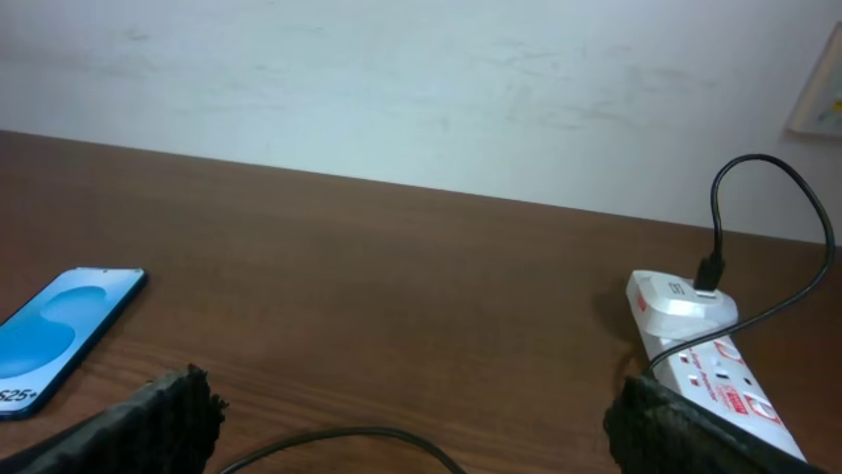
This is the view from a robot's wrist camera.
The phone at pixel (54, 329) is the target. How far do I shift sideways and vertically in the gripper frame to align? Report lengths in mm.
280mm left, then 129mm down
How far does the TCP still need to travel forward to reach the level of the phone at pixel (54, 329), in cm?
19.1cm
